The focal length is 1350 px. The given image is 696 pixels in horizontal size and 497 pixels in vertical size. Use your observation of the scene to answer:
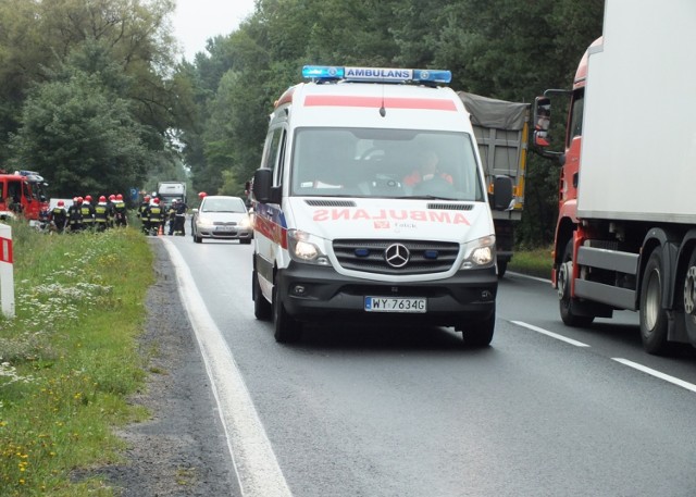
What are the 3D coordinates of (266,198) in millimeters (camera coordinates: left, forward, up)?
(809, 13453, 499)

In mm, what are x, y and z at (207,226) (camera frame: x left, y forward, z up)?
(4499, 43062, 695)

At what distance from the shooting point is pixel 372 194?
1300 cm

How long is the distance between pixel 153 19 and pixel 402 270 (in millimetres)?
69914

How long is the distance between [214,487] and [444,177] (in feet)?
23.7

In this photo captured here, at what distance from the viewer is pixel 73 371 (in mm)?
9734

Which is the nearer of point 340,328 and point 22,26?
point 340,328

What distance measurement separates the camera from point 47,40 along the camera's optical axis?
77.5 m

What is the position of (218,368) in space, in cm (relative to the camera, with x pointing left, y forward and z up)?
(107, 1111, -99)

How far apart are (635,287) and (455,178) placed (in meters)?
2.06

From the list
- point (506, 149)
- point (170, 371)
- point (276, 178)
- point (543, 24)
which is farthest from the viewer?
point (543, 24)

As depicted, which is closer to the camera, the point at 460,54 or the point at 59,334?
the point at 59,334

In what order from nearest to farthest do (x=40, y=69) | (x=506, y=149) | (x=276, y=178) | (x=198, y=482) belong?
(x=198, y=482)
(x=276, y=178)
(x=506, y=149)
(x=40, y=69)

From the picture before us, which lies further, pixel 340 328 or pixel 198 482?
pixel 340 328

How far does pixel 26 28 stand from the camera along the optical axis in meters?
77.1

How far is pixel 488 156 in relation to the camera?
26.2 meters

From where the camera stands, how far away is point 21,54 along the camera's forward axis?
253 feet

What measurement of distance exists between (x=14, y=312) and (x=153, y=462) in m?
7.22

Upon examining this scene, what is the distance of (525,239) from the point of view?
4112cm

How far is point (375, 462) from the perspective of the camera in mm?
7141

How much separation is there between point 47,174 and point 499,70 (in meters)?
31.7

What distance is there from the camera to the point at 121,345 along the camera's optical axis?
1184cm

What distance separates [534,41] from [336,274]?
24981mm
